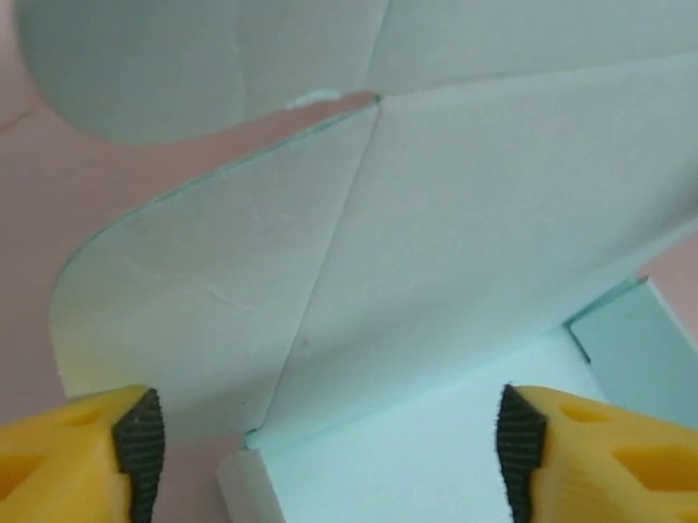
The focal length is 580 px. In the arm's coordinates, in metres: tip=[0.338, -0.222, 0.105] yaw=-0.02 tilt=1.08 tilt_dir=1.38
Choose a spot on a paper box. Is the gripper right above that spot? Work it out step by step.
Paper box: pixel (561, 25)
Spot straight below the gripper: (245, 484)
Error right in the image ≈ 0.015 m
Error up in the image ≈ 0.038 m
Image right, in the arm's axes = (cos(yaw), sin(yaw)) = (cos(-0.02), sin(-0.02)) = (1.000, -0.020)
Image up, in the arm's axes = (-sin(yaw), cos(yaw)) = (0.020, 1.000)
Move = error right × image right + error up × image up = 0.015 × (1.000, -0.020) + 0.038 × (0.020, 1.000) = (0.016, 0.038) m
New position = tip + move = (0.338, -0.222) + (0.016, 0.038) = (0.354, -0.184) m
Distance to move = √(0.016² + 0.038²) = 0.041 m
Lined up (within 0.02 m)? 0.041 ≥ 0.02, so no
